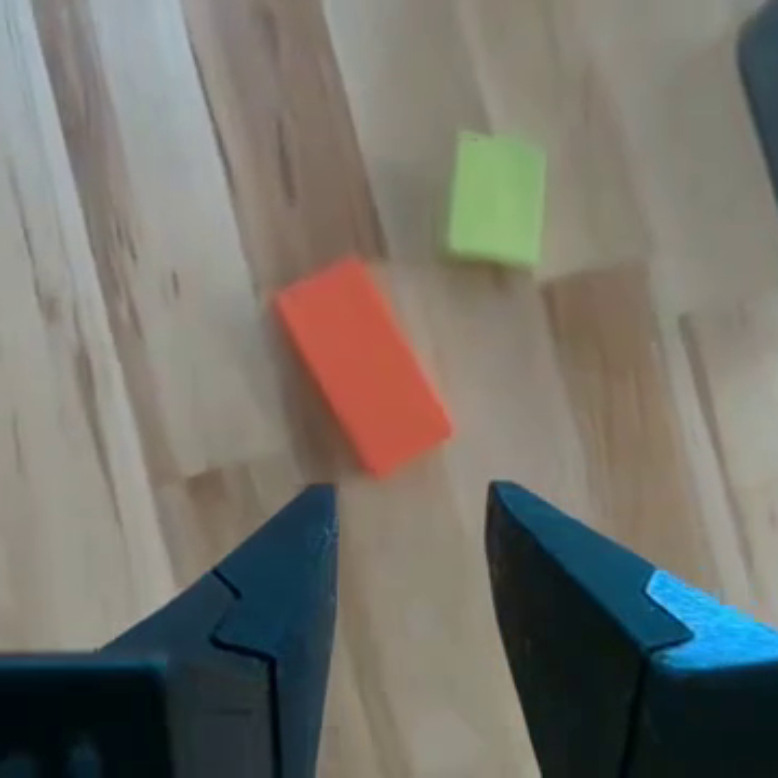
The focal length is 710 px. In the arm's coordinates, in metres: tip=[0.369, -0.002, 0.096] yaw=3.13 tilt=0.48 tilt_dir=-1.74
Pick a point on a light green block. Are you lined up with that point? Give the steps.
Light green block: at (500, 163)
Spot straight below the gripper: (358, 492)
Gap right in the image ≈ 0.041 m
Gap up in the image ≈ 0.098 m
Image right, in the arm's axes = (cos(yaw), sin(yaw)) = (cos(3.13), sin(3.13)) = (-1.000, 0.012)
Image up, in the arm's axes = (-sin(yaw), cos(yaw)) = (-0.012, -1.000)
Move = gap right · image right + gap up · image up = 0.041 · (-1.000, 0.012) + 0.098 · (-0.012, -1.000) = (-0.042, -0.098) m
Goal = tip + move = (0.369, -0.002) + (-0.042, -0.098) = (0.327, -0.100) m
Length of the move = √((-0.042)² + (-0.098)²) = 0.107 m
Lined up (within 0.02 m)? 0.107 ≥ 0.02, so no
